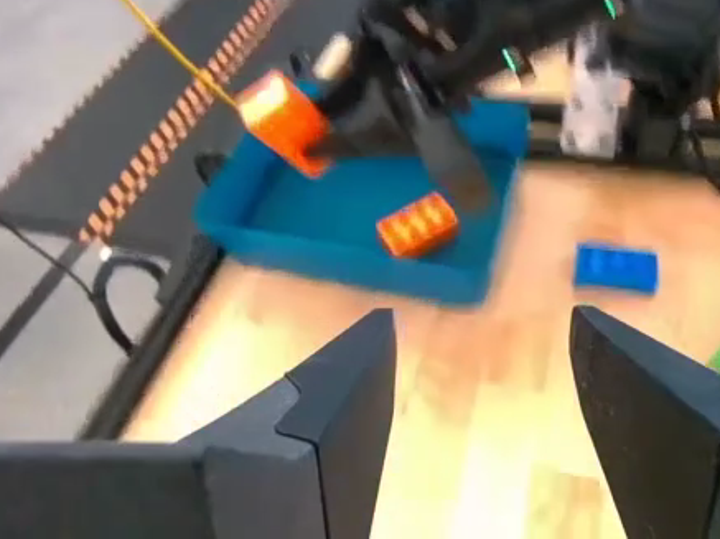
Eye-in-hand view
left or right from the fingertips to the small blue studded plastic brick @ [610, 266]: right
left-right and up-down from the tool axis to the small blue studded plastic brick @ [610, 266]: 13cm right, then 10cm down
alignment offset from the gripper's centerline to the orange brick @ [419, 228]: 2cm left, then 8cm down
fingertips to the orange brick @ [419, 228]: 35cm
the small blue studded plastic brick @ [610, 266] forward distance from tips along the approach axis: 29cm
